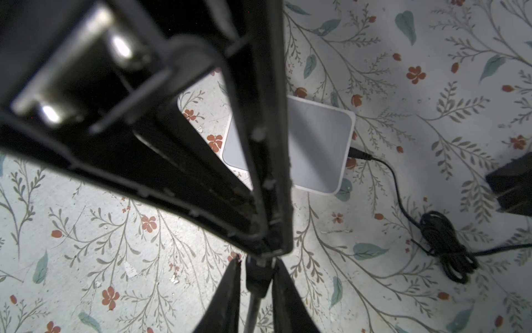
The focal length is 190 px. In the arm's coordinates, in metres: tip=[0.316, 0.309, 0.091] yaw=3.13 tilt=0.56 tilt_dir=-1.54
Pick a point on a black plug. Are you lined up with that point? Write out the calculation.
Black plug: at (259, 277)
Going straight down, the gripper lands at: (254, 269)
Offset right in the picture ≈ 0.003 m
Offset up in the picture ≈ 0.005 m (measured in the arm's xy plane; from this camera angle, the point appears below the landing spot)
Picture right, in the arm's axes = (cos(yaw), sin(yaw)) = (cos(3.13), sin(3.13)) = (-1.000, 0.012)
Picture up, in the arm's axes = (-sin(yaw), cos(yaw)) = (-0.012, -1.000)
Move = offset right × picture right + offset up × picture up = 0.003 × (-1.000, 0.012) + 0.005 × (-0.012, -1.000) = (-0.003, -0.005) m
Target = tip + move = (0.316, 0.309) + (-0.003, -0.005) = (0.313, 0.304) m
Length of the move = √((-0.003)² + (-0.005)²) = 0.006 m
Lined up (within 0.02 m)? 0.006 < 0.02, so yes
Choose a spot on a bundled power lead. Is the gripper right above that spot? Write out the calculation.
Bundled power lead: at (446, 245)
Going straight down, the gripper lands at: (254, 269)
Offset right in the picture ≈ 0.158 m
Offset up in the picture ≈ -0.009 m (measured in the arm's xy plane; from this camera angle, the point appears above the landing spot)
Picture right, in the arm's axes = (cos(yaw), sin(yaw)) = (cos(3.13), sin(3.13)) = (-1.000, 0.012)
Picture up, in the arm's axes = (-sin(yaw), cos(yaw)) = (-0.012, -1.000)
Move = offset right × picture right + offset up × picture up = 0.158 × (-1.000, 0.012) + (-0.009) × (-0.012, -1.000) = (-0.158, 0.011) m
Target = tip + move = (0.316, 0.309) + (-0.158, 0.011) = (0.158, 0.320) m
Length of the move = √((-0.158)² + 0.011²) = 0.158 m
Lined up (within 0.02 m)? 0.158 ≥ 0.02, so no
